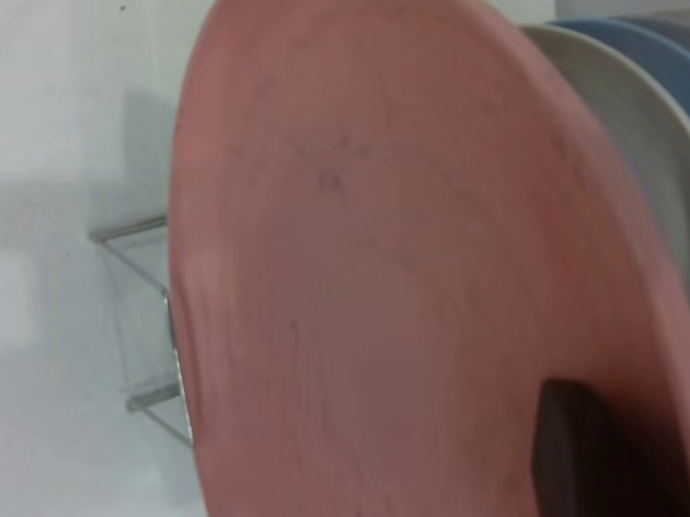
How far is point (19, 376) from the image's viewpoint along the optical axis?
0.312 metres

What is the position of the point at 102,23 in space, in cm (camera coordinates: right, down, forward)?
(-11.5, -11.1, 31.8)

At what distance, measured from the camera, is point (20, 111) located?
11.97 inches

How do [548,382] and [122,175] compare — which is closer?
[548,382]

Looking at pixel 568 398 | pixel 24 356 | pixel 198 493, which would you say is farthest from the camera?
pixel 198 493

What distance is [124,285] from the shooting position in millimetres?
332

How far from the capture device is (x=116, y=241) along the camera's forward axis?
329 millimetres

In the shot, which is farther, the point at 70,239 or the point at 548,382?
the point at 70,239

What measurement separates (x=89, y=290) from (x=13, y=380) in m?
0.053

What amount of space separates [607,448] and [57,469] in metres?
0.295

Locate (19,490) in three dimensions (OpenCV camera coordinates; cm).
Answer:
(-15.4, 11.0, 31.6)

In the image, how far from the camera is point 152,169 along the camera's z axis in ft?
1.098

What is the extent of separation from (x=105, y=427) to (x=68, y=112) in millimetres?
155

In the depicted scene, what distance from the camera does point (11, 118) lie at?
30.3 centimetres

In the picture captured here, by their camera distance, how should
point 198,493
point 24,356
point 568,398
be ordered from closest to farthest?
point 568,398 → point 24,356 → point 198,493

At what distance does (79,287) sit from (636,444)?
0.897ft

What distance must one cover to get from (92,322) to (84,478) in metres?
0.078

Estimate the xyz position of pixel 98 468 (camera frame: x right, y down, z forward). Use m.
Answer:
(-0.123, 0.105, 0.333)

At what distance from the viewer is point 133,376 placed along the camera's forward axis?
33.8 cm

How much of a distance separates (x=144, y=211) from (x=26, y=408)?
0.353 feet

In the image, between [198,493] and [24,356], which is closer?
[24,356]

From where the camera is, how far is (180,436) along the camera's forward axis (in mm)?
344

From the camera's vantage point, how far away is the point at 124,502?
1.118 ft
